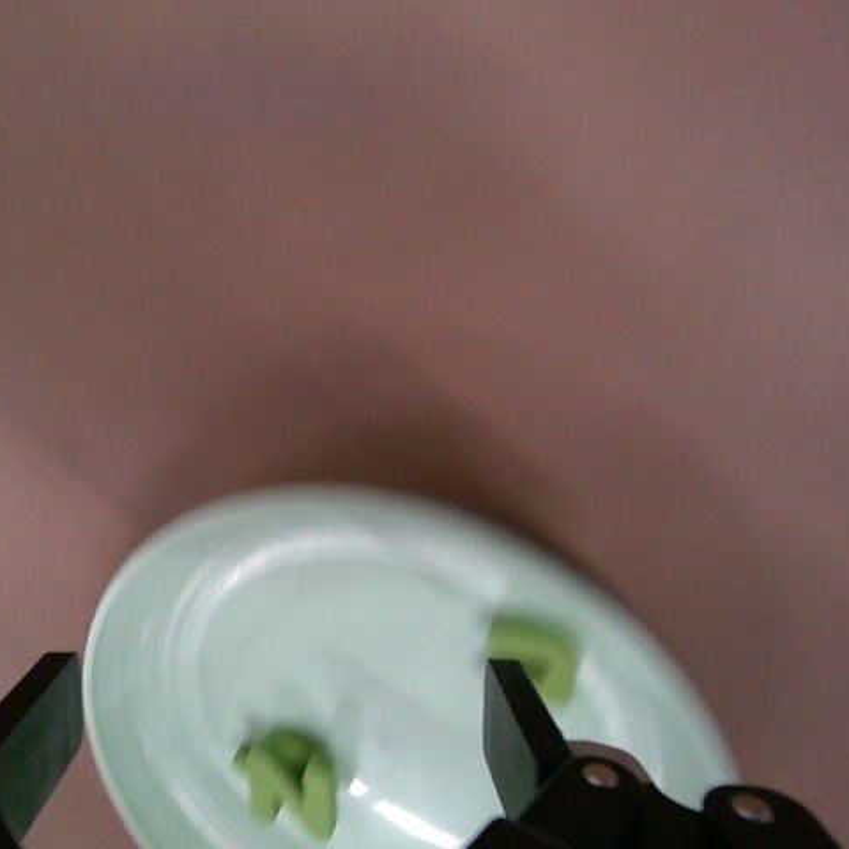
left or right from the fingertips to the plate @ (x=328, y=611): Right.
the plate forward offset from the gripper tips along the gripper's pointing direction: 4 centimeters.
